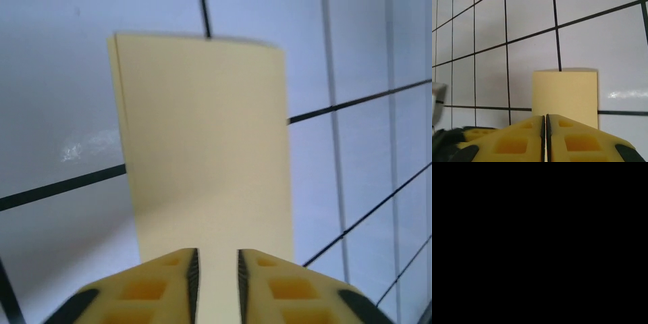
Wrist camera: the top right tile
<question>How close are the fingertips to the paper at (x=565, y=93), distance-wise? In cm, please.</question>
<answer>13.4 cm</answer>
